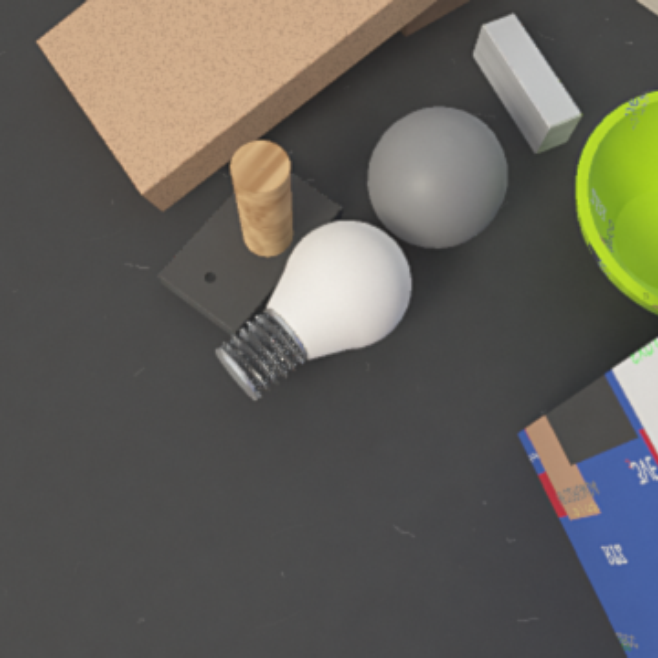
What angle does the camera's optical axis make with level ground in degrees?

71°

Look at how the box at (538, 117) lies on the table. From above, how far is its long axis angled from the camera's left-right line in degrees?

65°

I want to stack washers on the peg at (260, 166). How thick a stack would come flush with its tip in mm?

54 millimetres

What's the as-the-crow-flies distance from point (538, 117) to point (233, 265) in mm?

150 millimetres

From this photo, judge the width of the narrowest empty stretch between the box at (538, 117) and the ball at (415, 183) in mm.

32 millimetres

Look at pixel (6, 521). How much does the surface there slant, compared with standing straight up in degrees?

90°

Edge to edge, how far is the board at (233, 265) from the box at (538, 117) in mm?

96 millimetres

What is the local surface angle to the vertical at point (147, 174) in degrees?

75°

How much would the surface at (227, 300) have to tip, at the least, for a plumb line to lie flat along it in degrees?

90°

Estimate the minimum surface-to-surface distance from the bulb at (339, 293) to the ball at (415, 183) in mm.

6 millimetres

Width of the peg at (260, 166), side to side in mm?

21 millimetres

